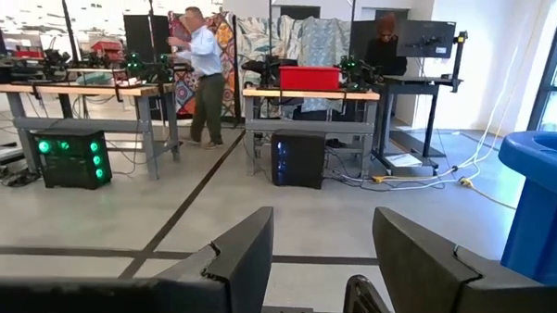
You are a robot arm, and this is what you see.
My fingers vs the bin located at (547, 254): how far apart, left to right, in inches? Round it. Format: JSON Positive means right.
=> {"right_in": 7}
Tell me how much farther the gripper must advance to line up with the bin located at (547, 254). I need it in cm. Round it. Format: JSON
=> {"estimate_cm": 8}
